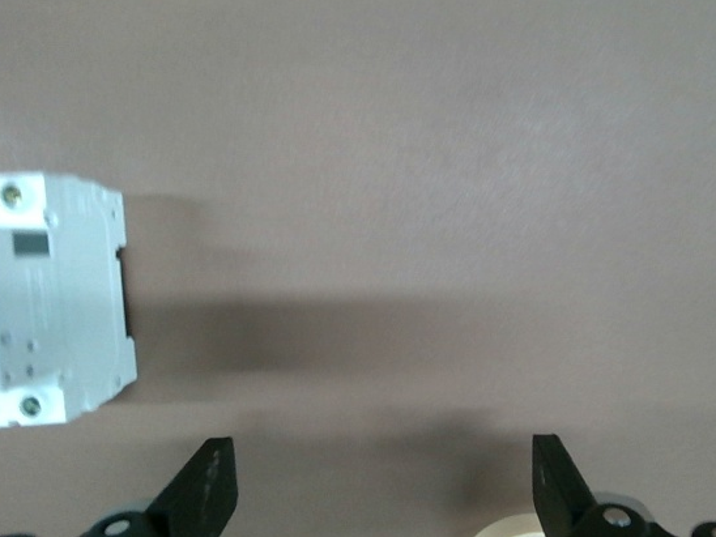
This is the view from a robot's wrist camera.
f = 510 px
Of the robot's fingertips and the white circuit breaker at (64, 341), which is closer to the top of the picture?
The white circuit breaker at (64, 341) is closer to the top edge than the robot's fingertips.
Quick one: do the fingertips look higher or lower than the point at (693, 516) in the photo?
In the photo, the fingertips appear higher than the point at (693, 516).
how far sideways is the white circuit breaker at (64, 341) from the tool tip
Something like 0.098m to the left.
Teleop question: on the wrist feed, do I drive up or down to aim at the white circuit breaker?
The gripper should go up.
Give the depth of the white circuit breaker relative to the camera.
Looks like 0.154m.
